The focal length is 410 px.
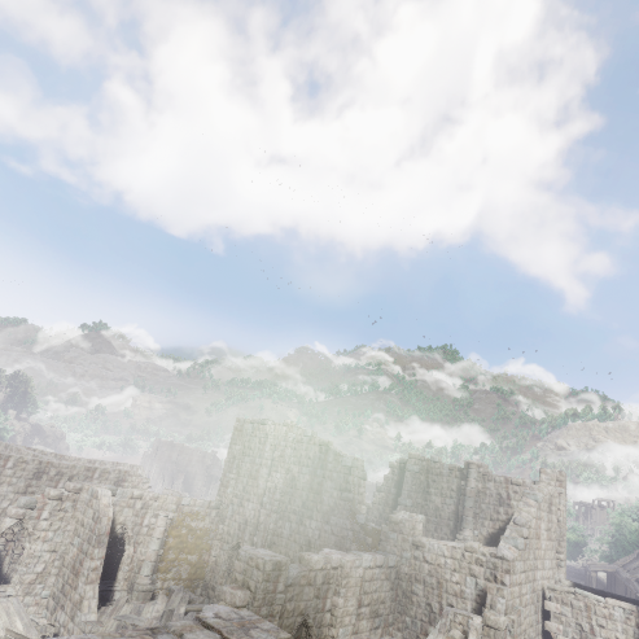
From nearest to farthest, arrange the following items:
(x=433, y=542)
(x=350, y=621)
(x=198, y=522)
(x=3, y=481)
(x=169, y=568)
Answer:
(x=350, y=621) < (x=433, y=542) < (x=3, y=481) < (x=169, y=568) < (x=198, y=522)

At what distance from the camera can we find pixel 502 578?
58.1 ft

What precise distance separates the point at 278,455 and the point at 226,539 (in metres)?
6.95

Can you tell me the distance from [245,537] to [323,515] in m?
6.57

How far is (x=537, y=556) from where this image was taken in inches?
834

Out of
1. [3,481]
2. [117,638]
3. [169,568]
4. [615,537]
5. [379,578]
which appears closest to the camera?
[117,638]

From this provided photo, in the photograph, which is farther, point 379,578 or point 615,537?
point 615,537

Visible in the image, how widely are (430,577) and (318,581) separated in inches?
273

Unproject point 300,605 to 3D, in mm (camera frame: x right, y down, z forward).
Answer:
(-669, 10429, 14898)

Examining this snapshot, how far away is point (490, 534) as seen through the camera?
26.9 m

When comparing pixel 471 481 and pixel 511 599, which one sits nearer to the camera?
pixel 511 599

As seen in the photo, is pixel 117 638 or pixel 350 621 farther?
pixel 350 621

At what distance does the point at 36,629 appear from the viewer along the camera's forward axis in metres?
19.2

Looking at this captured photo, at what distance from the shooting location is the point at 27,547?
68.5ft

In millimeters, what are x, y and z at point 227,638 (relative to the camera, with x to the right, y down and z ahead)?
(-1485, 5255, 6775)

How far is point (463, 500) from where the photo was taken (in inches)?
1121

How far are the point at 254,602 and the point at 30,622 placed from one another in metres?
12.9

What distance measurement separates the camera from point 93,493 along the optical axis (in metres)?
22.3

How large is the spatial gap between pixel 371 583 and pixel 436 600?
134 inches

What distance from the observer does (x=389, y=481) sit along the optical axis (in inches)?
1287

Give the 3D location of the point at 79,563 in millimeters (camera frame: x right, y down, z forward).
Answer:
(-11656, 12077, 20443)

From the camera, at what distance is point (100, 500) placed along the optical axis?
71.2 feet

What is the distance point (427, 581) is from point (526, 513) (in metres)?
6.29
